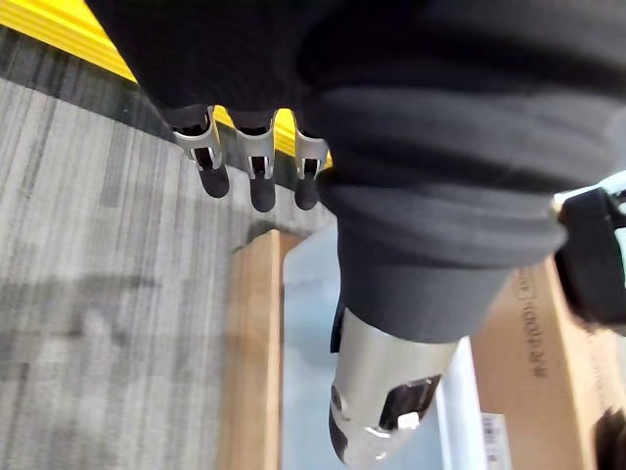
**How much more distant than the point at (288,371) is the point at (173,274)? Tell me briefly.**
The gap is 14.3 cm.

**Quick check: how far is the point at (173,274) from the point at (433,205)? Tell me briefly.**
approx 63.4 cm

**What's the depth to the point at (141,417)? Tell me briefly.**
51.2 cm, roughly.

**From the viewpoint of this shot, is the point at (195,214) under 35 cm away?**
no

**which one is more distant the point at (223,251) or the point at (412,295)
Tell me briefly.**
The point at (223,251), I'd say.

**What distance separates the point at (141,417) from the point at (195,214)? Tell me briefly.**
39.2 cm

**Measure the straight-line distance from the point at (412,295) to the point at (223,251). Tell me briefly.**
approx 66.2 cm

